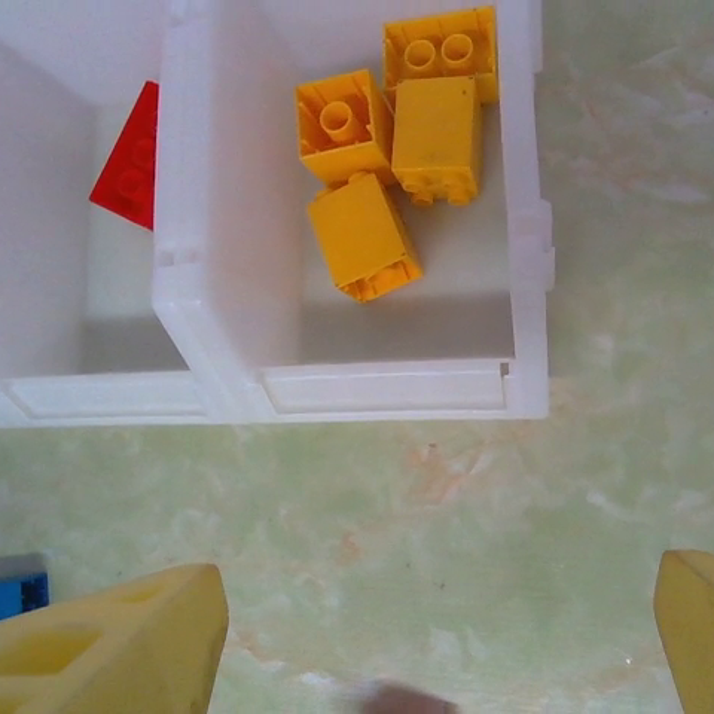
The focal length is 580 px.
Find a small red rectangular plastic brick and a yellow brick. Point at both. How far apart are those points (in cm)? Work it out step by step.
Small red rectangular plastic brick: pixel (124, 186), depth ≈ 27.0 cm
Yellow brick: pixel (356, 222), depth ≈ 23.1 cm
Difference in the image plane ≈ 11.7 cm
Depth difference = 27.0 - 23.1 = 3.9 cm
Total distance = √(difference in the image plane² + depth difference²) = √(11.7² + 3.9²) = 12.3 cm
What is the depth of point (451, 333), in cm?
25.0
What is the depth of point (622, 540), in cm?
22.8
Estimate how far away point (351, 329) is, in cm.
26.0
